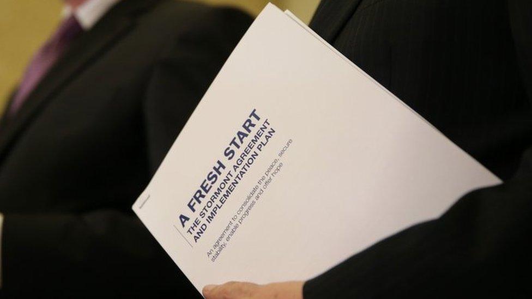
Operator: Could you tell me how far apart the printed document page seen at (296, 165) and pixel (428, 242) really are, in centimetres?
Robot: about 14.1 centimetres
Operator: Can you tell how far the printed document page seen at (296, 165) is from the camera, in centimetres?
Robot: about 86.0 centimetres
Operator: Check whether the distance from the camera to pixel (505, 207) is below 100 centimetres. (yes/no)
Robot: yes
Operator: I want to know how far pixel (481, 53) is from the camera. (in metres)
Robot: about 0.877 metres
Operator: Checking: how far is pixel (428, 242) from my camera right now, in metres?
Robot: about 0.775 metres
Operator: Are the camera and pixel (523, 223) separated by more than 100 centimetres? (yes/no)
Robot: no
